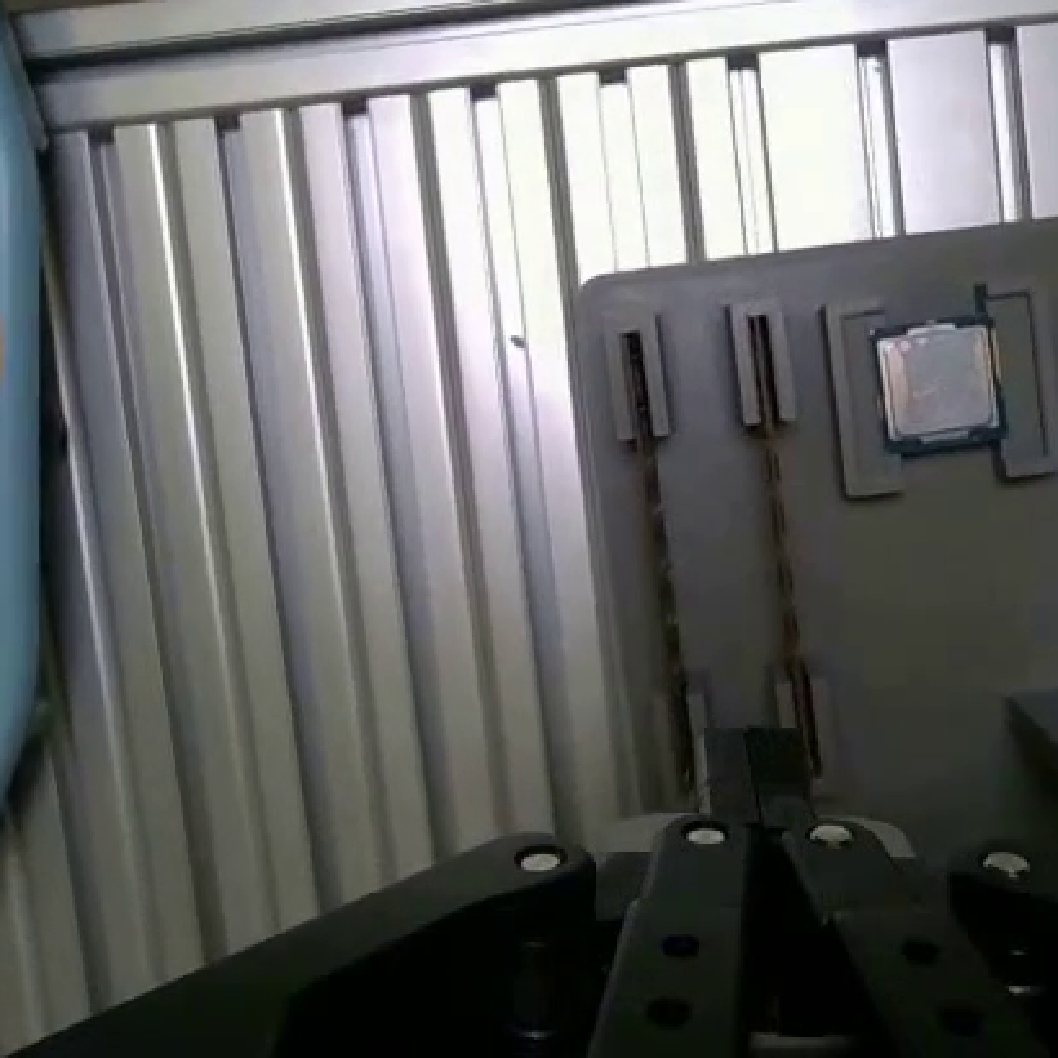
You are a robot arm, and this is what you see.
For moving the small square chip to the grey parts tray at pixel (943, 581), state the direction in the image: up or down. Down
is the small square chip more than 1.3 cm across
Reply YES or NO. YES
